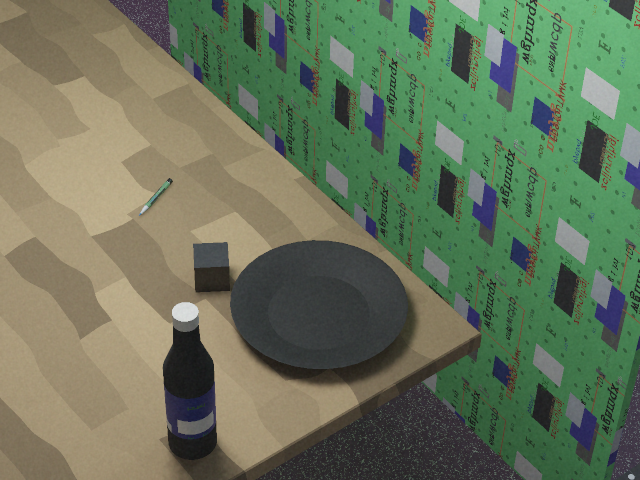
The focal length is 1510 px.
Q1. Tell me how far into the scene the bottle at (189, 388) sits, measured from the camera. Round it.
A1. Roughly 1.7 metres.

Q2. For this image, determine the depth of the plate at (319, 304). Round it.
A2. Roughly 2.0 metres.

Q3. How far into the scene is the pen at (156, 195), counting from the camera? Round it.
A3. Roughly 2.2 metres.

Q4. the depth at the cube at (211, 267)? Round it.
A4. Roughly 2.0 metres.

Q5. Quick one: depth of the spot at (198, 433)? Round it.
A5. Roughly 1.8 metres.

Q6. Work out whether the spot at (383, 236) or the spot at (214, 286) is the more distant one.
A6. The spot at (383, 236).

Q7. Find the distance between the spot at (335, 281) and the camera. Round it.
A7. Roughly 2.1 metres.

